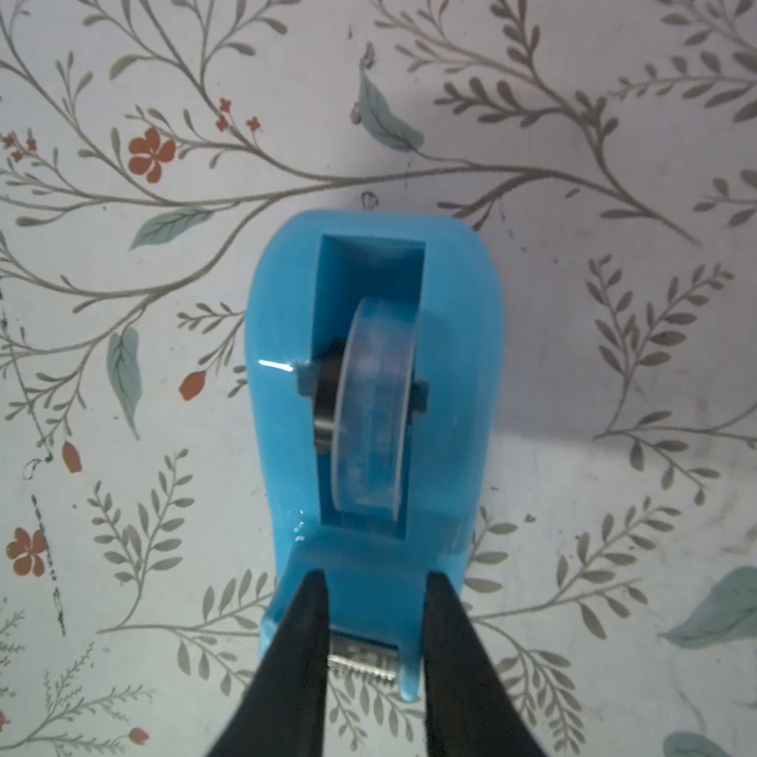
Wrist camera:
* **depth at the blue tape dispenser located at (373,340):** 85 mm.
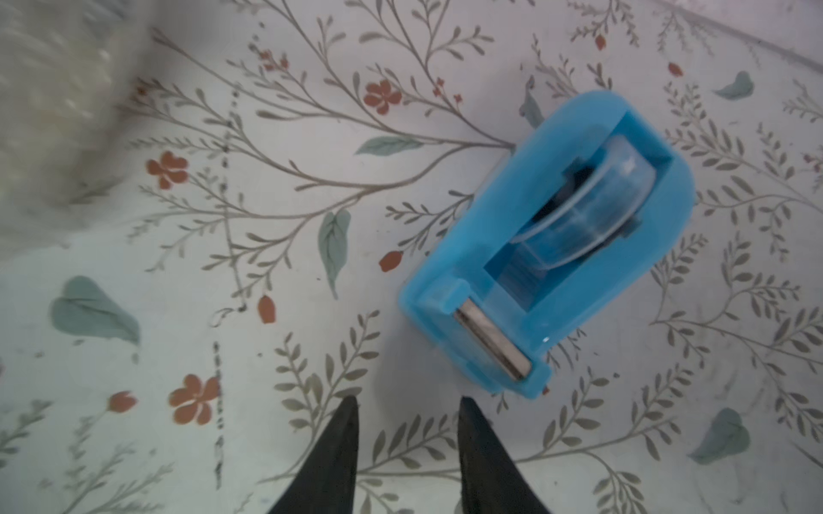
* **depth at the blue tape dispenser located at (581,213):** 77 mm.
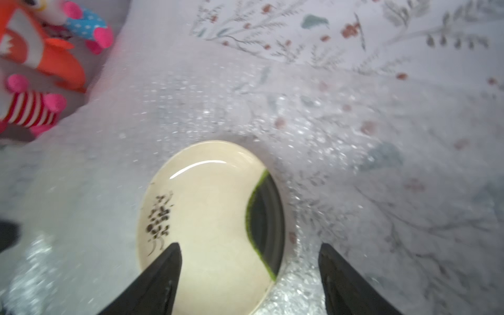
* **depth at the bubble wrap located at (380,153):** 137 mm.
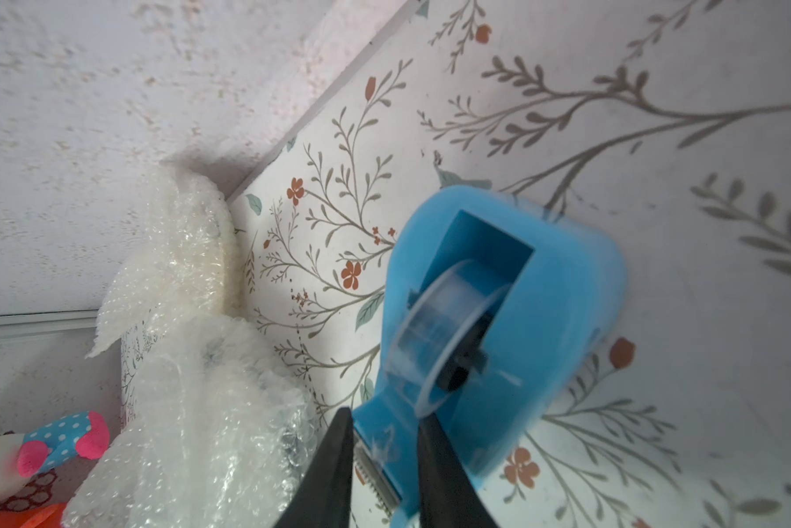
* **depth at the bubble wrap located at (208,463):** 144 mm.
